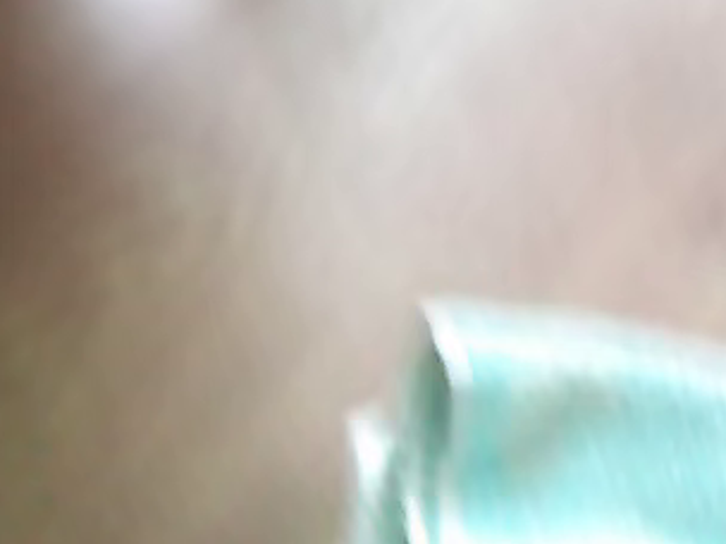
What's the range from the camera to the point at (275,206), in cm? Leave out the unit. 34.6
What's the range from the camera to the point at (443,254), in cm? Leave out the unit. 33.3
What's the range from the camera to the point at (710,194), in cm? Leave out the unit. 34.7
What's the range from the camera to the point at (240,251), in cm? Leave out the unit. 33.4
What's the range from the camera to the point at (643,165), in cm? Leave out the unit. 35.5
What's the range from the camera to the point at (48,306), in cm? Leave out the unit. 32.2
